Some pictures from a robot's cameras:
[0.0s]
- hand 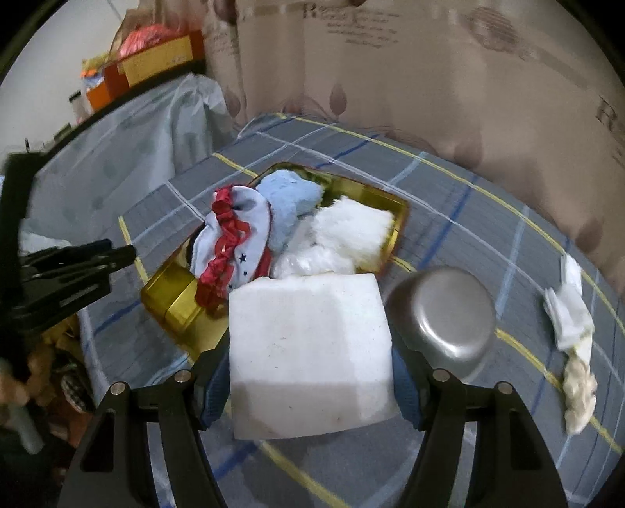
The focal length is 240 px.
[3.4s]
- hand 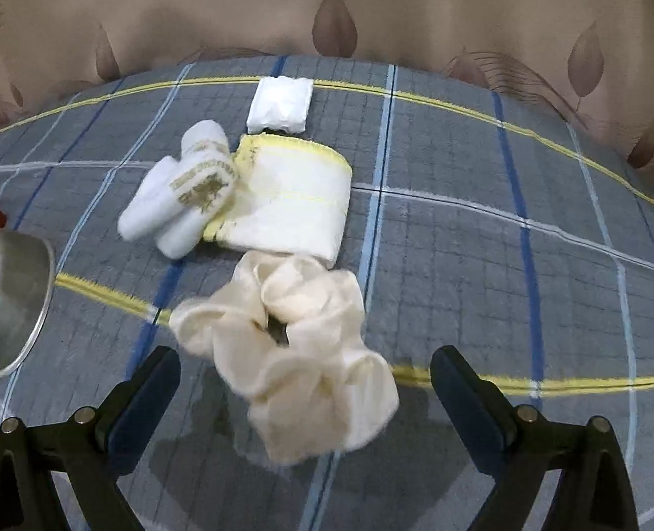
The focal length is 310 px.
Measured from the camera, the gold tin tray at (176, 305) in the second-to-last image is 8.8in away.
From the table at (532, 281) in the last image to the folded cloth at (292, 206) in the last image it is 5.9in.
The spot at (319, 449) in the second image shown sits 4.2in from the camera.
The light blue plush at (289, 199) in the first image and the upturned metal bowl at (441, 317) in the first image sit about 7.3in from each other.
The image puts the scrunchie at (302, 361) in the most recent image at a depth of 4.3in.
